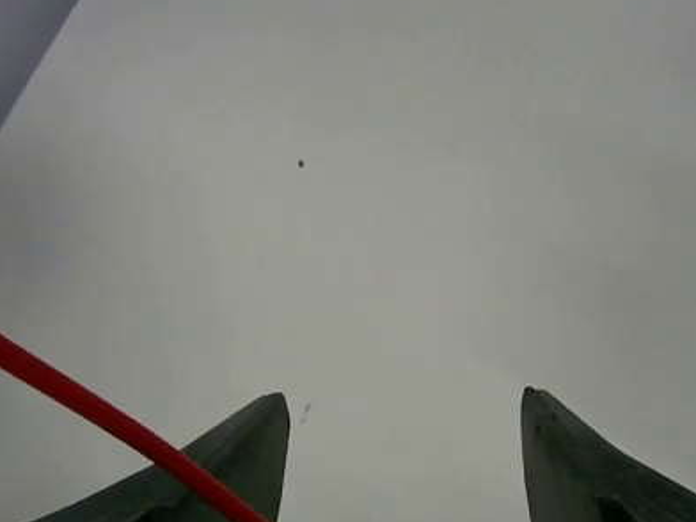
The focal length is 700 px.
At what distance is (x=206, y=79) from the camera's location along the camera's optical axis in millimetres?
489

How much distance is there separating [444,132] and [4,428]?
1.145 ft

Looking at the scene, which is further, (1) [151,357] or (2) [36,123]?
(2) [36,123]

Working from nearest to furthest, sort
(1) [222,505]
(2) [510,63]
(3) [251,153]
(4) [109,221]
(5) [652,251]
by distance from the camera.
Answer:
(1) [222,505], (5) [652,251], (2) [510,63], (3) [251,153], (4) [109,221]

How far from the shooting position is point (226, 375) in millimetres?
383

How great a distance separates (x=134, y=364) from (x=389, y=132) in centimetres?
20.4

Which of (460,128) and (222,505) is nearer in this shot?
(222,505)

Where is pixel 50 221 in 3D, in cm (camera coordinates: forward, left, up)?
(53.6, 21.3, 2.8)

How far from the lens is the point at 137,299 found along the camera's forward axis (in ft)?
1.471

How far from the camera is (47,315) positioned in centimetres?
49.7

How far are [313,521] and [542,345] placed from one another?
134 mm

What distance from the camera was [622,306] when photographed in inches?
10.70

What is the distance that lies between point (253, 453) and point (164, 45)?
0.465m

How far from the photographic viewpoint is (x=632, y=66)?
1.013 feet

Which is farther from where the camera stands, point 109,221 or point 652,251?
point 109,221

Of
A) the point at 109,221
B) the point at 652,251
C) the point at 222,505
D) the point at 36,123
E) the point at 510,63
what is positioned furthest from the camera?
the point at 36,123

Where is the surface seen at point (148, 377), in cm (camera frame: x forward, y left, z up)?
(41.8, 11.5, -6.8)

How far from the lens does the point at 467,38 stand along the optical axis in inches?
14.59

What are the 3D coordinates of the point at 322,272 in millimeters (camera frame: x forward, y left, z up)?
(371, 13, -6)

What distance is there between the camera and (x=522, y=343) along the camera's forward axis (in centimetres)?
29.2

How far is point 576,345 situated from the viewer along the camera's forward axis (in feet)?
0.910

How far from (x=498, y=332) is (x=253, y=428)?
195mm

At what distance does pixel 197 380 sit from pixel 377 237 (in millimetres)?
130
